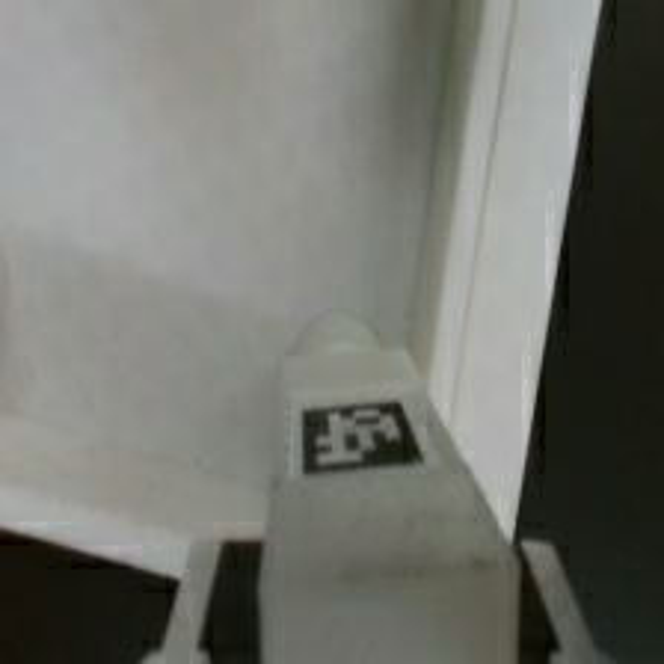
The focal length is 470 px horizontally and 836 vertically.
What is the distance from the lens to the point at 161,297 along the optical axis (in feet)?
0.45

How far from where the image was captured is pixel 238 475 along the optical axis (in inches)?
5.69

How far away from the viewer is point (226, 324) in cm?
14.0

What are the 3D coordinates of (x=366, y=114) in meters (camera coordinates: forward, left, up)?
(0.137, -0.009, 0.035)

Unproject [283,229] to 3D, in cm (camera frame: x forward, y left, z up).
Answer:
(13.8, 1.6, 1.6)

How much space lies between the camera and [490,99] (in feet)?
0.37

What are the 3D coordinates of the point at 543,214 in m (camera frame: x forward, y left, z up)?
(0.116, -0.051, 0.016)

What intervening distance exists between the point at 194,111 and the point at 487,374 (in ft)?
0.30

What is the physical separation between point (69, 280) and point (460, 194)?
4.33 inches

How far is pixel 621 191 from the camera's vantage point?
14.5 centimetres

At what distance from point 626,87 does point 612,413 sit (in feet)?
0.19

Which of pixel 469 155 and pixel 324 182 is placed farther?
pixel 324 182

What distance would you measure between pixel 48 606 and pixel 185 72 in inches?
4.00

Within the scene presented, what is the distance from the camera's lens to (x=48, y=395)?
0.454ft

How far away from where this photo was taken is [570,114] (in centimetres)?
11.4

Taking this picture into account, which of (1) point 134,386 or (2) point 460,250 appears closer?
(2) point 460,250

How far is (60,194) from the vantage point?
0.13 m

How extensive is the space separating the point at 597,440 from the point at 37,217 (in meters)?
0.17

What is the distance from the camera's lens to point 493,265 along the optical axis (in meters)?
0.12

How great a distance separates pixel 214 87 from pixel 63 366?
0.06 metres

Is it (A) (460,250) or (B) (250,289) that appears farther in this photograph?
(B) (250,289)
